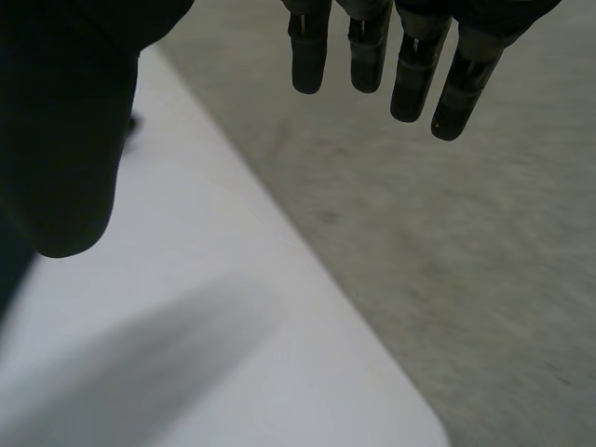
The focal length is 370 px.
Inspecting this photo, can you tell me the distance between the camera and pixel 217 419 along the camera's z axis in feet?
1.121

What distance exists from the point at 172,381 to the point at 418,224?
1.485ft

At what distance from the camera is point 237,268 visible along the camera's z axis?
1.656 feet

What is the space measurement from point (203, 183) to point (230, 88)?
260 millimetres

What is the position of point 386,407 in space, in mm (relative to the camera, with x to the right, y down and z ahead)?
(143, 290, 565)

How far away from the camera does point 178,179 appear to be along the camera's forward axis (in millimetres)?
538

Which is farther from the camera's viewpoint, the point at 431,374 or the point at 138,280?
the point at 431,374

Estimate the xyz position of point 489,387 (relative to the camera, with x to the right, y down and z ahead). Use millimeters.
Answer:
(325, 280, 607)

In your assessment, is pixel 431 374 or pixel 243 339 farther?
pixel 431 374

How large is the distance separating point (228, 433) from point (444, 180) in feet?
1.560

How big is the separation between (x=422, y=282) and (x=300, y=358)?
0.269 metres

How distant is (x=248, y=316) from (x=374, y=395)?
255 mm

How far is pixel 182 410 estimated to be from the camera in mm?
321

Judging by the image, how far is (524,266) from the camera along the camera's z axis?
0.559 m

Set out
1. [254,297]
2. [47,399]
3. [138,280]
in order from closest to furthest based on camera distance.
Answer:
[47,399] < [138,280] < [254,297]

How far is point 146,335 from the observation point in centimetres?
34.1

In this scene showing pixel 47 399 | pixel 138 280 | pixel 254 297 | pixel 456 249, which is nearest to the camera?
pixel 47 399

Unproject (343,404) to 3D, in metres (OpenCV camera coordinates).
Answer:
(0.065, 0.248, 0.491)

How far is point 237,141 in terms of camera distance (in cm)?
75.0

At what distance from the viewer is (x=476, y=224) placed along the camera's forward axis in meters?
0.581

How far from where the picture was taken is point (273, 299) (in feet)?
1.713

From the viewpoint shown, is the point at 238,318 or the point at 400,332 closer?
the point at 238,318

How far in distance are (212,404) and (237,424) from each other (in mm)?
33
